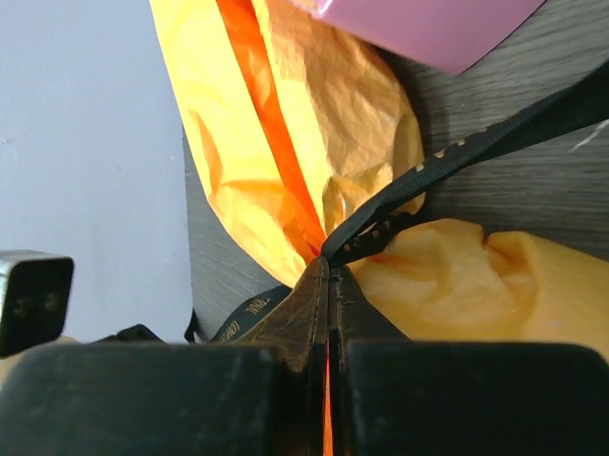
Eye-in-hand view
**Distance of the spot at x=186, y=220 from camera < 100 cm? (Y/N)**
Y

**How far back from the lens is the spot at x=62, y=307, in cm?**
22.6 cm

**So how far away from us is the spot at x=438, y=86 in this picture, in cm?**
17.3 cm

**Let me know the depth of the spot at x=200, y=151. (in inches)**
8.2 in

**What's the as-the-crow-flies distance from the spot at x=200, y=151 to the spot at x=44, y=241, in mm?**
380 mm

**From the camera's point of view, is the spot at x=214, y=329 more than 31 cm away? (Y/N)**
Y

